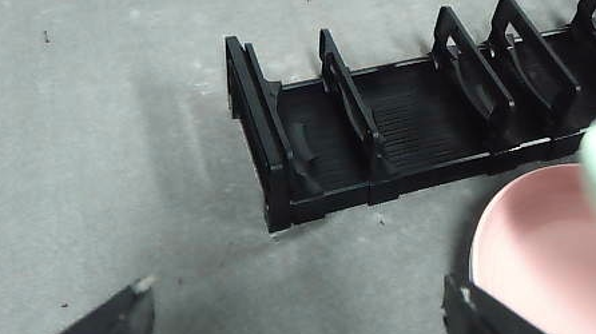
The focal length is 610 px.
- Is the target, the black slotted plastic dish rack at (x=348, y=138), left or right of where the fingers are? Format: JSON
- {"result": "right"}
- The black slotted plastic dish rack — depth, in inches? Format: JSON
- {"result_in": 18.3}
